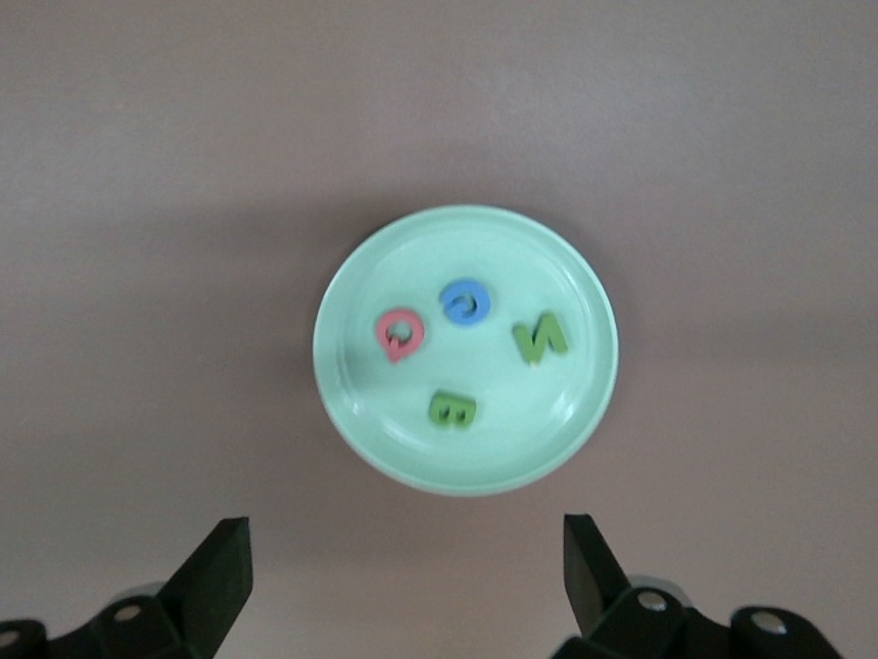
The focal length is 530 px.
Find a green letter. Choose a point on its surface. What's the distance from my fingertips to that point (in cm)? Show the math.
Where the fingertips would meet: pixel (407, 525), depth ~ 16.4 cm
Green letter: pixel (546, 335), depth ~ 35.6 cm
Ahead = object depth - fingertip depth = 35.6 - 16.4 = 19.2 cm
Right of the fingertips ~ 8.1 cm
Down from the fingertips ~ -5.7 cm
Total distance = sqrt(ahead**2 + right**2 + down**2) = sqrt(19.2**2 + 8.1**2 + (-5.7)**2) = 21.6 cm
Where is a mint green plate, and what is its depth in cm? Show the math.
Position in the image: (538, 412)
Edges: (313, 350), (618, 350)
Size in pixels = 618 - 313 = 305 px
True size ~ 19.7 cm
Distance = focal length * true size / size in pixels = 530 * 19.7 / 305 = 34.2 cm
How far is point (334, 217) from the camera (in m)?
0.349
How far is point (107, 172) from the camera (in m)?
0.348
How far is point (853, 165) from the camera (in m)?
0.320
